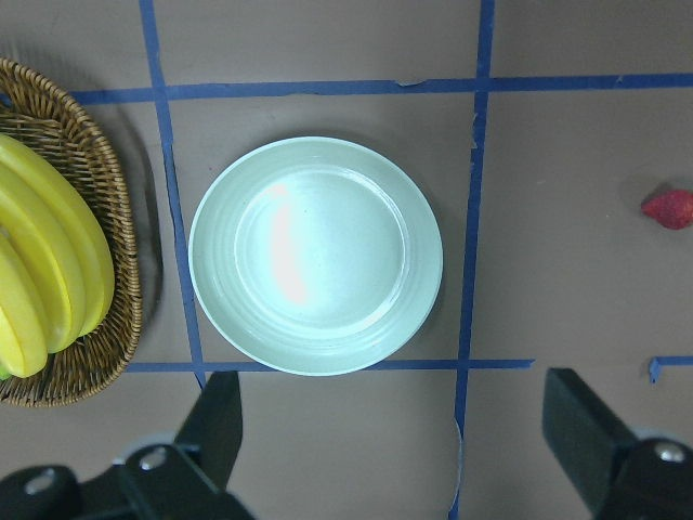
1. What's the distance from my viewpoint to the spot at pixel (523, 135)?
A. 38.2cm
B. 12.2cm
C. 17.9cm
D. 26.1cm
A.
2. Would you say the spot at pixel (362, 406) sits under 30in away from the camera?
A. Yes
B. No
A.
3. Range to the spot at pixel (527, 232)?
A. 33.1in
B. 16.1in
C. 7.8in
B.
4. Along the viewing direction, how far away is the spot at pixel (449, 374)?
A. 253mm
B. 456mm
B.
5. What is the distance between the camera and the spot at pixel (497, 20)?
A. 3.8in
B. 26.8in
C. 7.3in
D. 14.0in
D.
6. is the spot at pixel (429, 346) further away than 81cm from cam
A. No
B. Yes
A.
